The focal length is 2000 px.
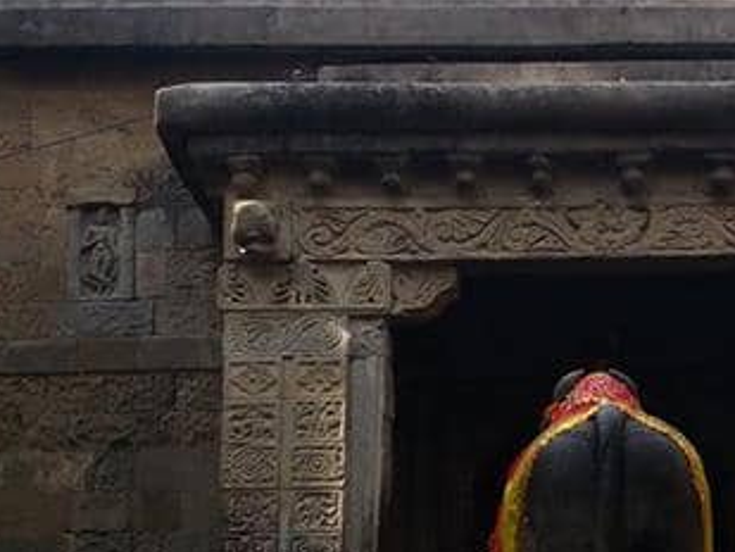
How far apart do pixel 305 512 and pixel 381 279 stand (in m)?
1.31

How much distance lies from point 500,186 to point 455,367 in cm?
274

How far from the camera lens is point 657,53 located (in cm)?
1364

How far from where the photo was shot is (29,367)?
44.4 ft

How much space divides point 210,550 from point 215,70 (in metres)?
3.22

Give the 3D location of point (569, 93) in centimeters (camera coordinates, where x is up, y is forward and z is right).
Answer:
(99, 1087, 110)

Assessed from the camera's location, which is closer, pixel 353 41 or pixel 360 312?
pixel 360 312

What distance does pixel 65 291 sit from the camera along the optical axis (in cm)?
1370

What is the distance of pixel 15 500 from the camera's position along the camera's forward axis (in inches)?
527

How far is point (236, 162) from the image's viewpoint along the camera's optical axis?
11.1 metres

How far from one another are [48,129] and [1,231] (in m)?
0.76

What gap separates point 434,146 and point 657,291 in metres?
3.25

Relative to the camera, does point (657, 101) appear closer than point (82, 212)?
Yes

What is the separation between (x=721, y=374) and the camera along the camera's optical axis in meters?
13.7

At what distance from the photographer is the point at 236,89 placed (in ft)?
36.1

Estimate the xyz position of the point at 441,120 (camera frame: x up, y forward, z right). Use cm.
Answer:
(84, 1089, 40)

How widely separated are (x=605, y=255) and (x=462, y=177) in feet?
2.96

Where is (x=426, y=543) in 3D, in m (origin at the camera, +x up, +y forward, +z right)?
(-1.77, 13.45, 0.40)

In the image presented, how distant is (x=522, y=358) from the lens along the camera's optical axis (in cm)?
1364

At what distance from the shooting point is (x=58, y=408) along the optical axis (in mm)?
13486

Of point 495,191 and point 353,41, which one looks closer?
point 495,191
